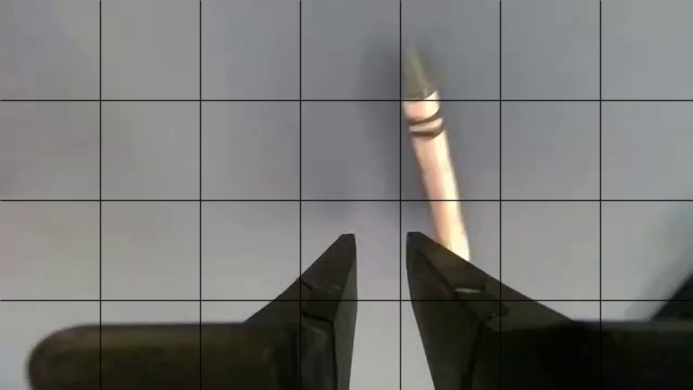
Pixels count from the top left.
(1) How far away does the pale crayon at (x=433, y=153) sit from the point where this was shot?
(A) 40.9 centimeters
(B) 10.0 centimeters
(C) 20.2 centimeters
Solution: B
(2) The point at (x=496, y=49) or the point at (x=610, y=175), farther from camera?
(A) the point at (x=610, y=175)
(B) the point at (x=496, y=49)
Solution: A
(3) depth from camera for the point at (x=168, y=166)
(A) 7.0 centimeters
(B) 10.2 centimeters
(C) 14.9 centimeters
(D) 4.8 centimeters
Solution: B
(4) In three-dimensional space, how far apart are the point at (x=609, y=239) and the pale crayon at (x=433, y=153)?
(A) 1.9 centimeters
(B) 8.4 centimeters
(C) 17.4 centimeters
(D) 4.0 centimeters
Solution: B
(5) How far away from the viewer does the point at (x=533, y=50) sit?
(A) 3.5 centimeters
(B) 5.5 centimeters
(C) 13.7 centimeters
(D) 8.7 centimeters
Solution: D
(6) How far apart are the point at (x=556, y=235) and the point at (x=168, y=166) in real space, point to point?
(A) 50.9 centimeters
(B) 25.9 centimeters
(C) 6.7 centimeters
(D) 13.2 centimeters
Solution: D
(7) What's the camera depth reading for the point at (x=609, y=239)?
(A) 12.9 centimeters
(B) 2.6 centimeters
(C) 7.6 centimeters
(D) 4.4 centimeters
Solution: A
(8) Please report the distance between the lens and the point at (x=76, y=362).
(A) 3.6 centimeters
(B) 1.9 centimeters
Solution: A
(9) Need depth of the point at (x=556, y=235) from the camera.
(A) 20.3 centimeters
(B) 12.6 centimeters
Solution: B
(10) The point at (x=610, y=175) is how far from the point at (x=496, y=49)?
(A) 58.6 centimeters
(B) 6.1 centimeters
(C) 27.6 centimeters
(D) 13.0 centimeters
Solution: B
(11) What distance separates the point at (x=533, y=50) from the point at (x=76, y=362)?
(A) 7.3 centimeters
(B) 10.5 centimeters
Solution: B
